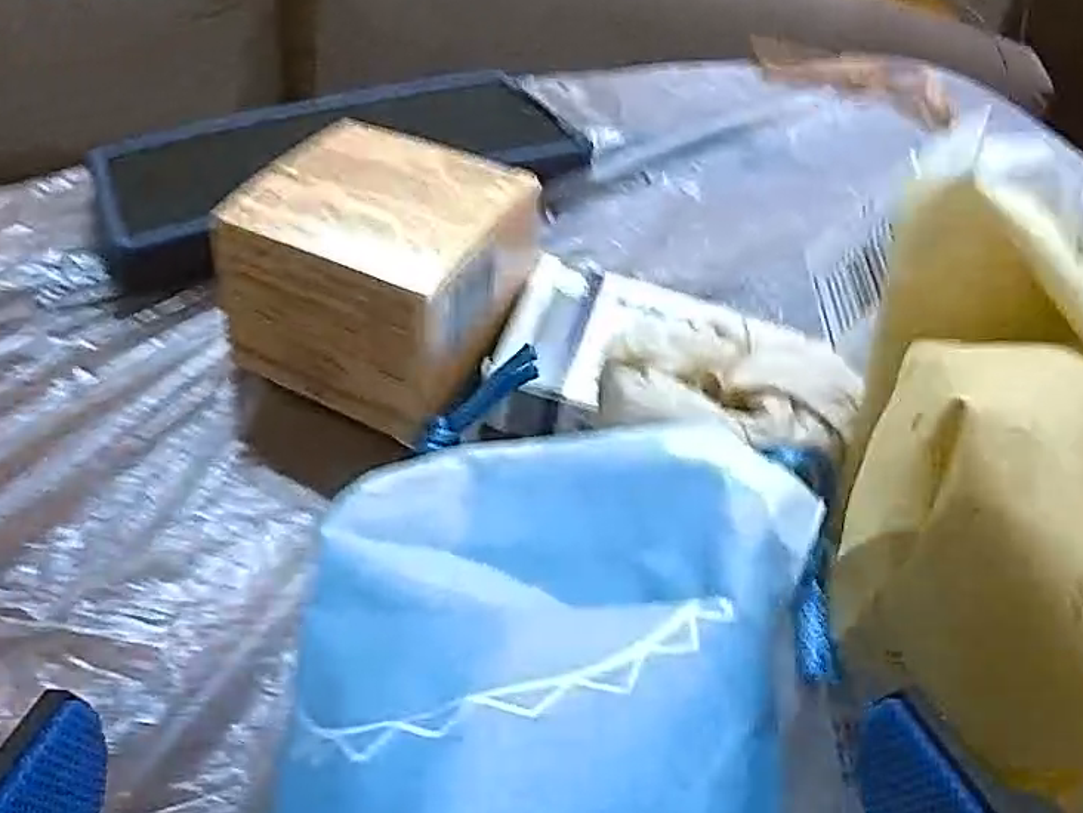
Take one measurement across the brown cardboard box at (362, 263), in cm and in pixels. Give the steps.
True size: about 7.0 cm
Endpoints: (303, 394), (419, 141)
Size in the image = sqrt((419 - 303)^2 + (394 - 141)^2) = 278 px
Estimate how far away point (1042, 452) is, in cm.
10.8
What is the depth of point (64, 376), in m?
0.220
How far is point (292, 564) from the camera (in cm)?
19.1
